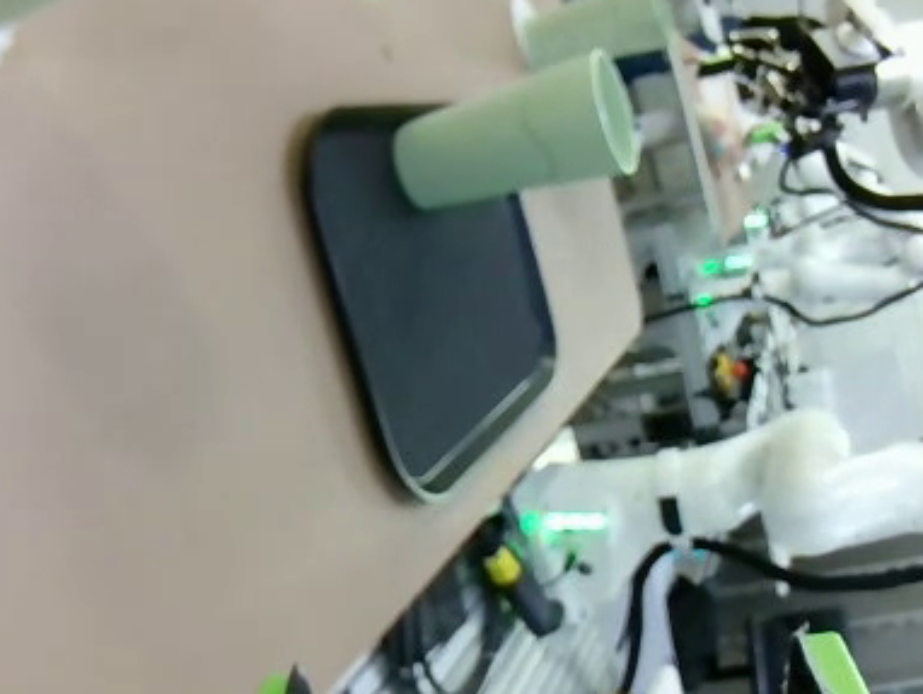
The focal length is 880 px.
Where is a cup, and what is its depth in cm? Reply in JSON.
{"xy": [564, 124], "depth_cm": 55.1}
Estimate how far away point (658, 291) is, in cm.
248.3
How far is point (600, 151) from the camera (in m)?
0.55
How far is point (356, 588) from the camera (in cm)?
48.8
